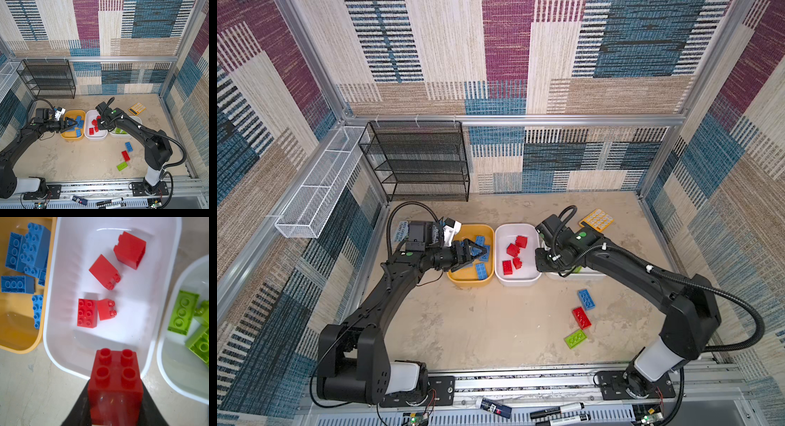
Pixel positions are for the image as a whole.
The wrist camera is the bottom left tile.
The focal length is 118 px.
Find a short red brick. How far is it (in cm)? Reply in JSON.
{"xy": [115, 376], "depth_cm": 7.4}
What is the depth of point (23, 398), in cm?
28.5
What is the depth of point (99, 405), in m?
0.070
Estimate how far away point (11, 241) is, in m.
0.232
